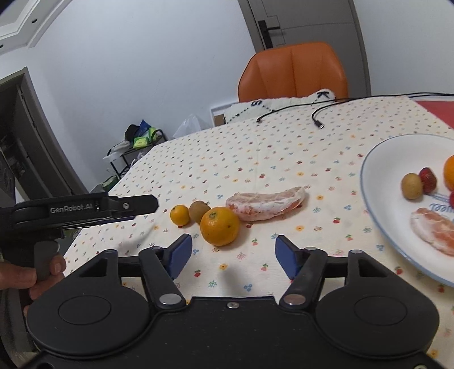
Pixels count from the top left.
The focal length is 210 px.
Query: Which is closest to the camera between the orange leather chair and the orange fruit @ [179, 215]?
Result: The orange fruit.
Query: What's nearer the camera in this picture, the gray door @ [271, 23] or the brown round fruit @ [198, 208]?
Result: The brown round fruit.
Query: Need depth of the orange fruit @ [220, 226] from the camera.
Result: 19.4cm.
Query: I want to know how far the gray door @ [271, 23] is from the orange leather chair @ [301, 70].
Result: 84.9cm.
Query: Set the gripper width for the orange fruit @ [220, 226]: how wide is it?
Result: 3.7cm.
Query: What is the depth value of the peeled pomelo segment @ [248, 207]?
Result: 20.9cm.
